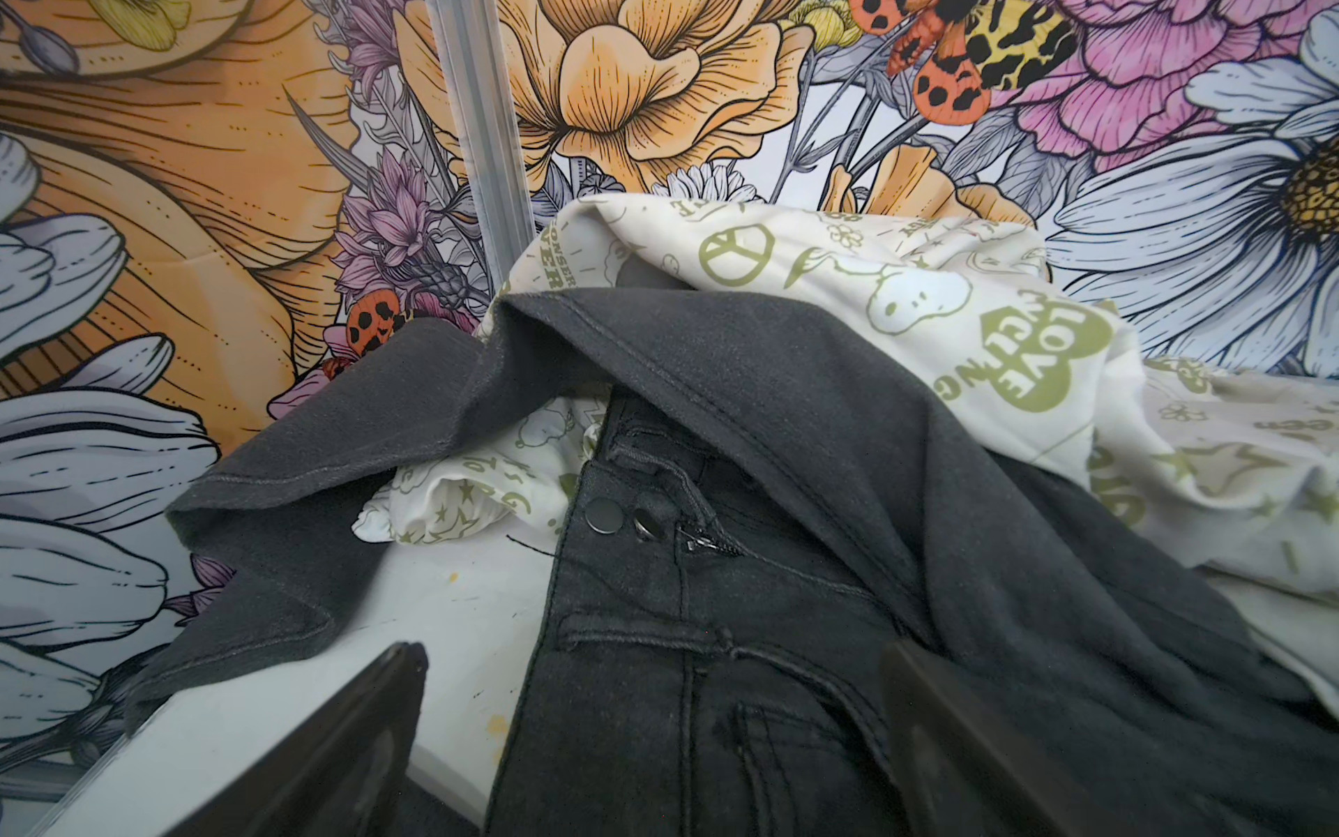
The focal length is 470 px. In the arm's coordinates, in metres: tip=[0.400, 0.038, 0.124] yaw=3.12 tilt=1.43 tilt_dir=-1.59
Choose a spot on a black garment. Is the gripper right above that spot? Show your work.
Black garment: at (833, 434)
Where the gripper would land: (655, 758)
Error right in the image ≈ 0.062 m
Error up in the image ≈ 0.076 m
Image right, in the arm's axes = (cos(yaw), sin(yaw)) = (cos(3.12), sin(3.12)) = (-1.000, 0.022)
Image up, in the arm's axes = (-sin(yaw), cos(yaw)) = (-0.022, -1.000)
Move = error right × image right + error up × image up = 0.062 × (-1.000, 0.022) + 0.076 × (-0.022, -1.000) = (-0.064, -0.075) m
Target = tip + move = (0.400, 0.038) + (-0.064, -0.075) = (0.336, -0.037) m
Distance to move = √((-0.064)² + (-0.075)²) = 0.099 m
Lined up (within 0.02 m)? 0.099 ≥ 0.02, so no
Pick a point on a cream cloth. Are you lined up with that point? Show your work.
Cream cloth: at (833, 268)
Where the gripper would land: (655, 758)
Error right in the image ≈ 0.068 m
Error up in the image ≈ 0.118 m
Image right, in the arm's axes = (cos(yaw), sin(yaw)) = (cos(3.12), sin(3.12)) = (-1.000, 0.022)
Image up, in the arm's axes = (-sin(yaw), cos(yaw)) = (-0.022, -1.000)
Move = error right × image right + error up × image up = 0.068 × (-1.000, 0.022) + 0.118 × (-0.022, -1.000) = (-0.071, -0.117) m
Target = tip + move = (0.400, 0.038) + (-0.071, -0.117) = (0.329, -0.079) m
Distance to move = √((-0.071)² + (-0.117)²) = 0.137 m
Lined up (within 0.02 m)? 0.137 ≥ 0.02, so no
